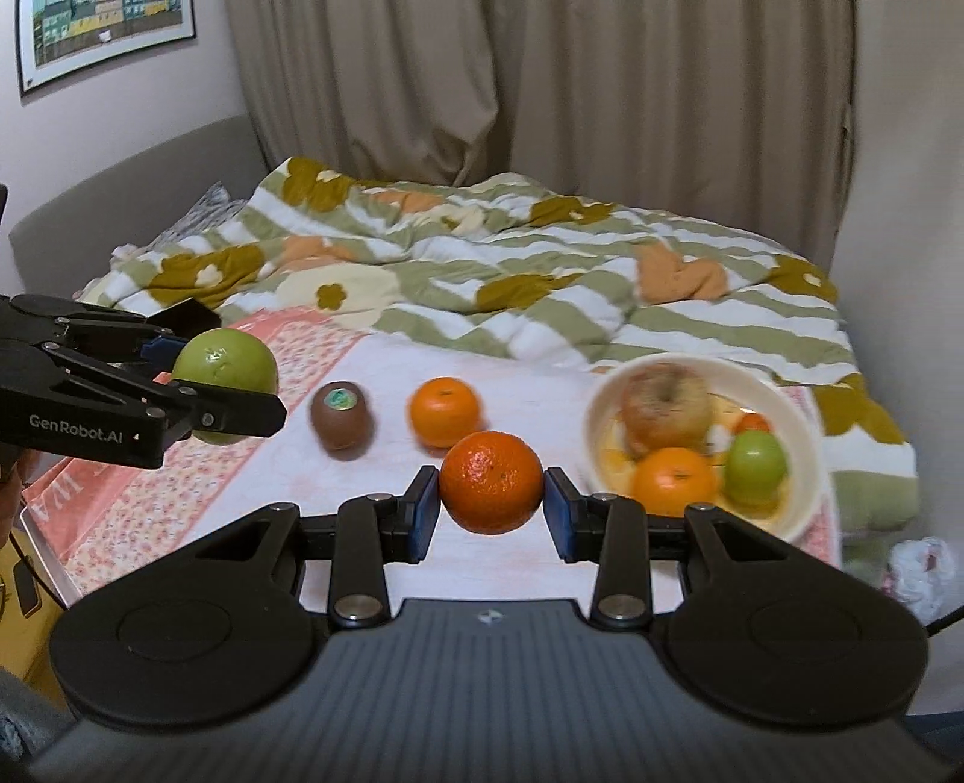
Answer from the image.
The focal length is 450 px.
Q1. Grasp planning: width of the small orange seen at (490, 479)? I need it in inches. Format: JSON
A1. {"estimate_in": 1.2}

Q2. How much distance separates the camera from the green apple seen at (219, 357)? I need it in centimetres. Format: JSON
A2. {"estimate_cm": 16.6}

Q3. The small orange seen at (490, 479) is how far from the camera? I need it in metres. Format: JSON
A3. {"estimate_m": 0.126}

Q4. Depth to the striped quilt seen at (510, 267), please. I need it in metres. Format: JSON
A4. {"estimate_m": 0.975}

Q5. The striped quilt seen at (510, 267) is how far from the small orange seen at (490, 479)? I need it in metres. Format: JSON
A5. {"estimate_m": 0.889}

